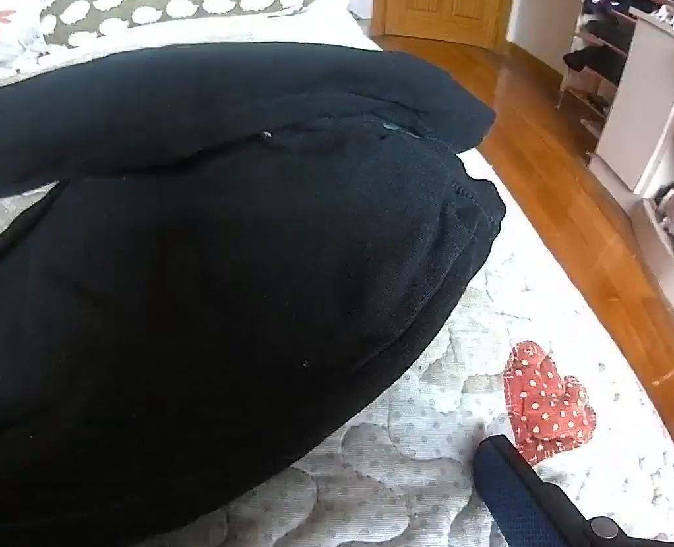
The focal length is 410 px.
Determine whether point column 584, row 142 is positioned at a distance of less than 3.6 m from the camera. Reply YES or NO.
YES
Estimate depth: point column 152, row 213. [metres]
Roughly 0.142 m.
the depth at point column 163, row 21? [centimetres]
44.6 cm.
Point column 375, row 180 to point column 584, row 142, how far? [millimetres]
It comes to 1856 mm.
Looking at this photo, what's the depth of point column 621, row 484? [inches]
Roughly 4.0 in from the viewpoint.
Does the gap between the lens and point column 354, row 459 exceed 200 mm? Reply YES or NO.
NO
